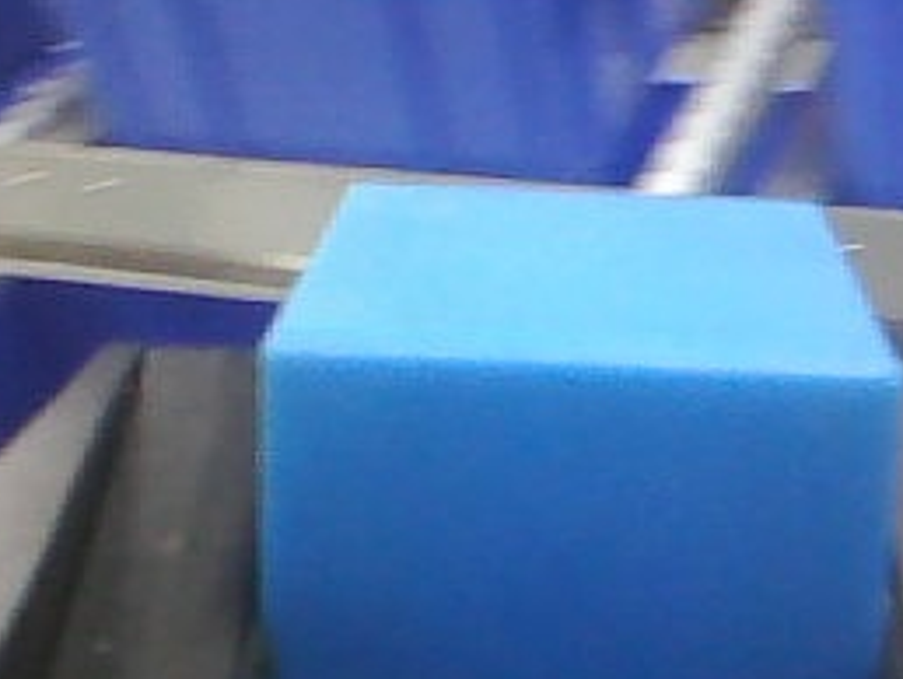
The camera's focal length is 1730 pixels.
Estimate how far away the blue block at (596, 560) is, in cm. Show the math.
True span: about 3.3 cm
Endpoints: (264, 549), (887, 570)
Span in the image = sqrt((887 - 264)^2 + (570 - 549)^2) = 623 px
Depth = focal length * true span / span in the image = 1730 * 3.3 / 623 = 9.2 cm
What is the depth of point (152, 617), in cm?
9.2
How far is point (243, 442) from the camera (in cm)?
10.4
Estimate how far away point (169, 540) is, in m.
0.097
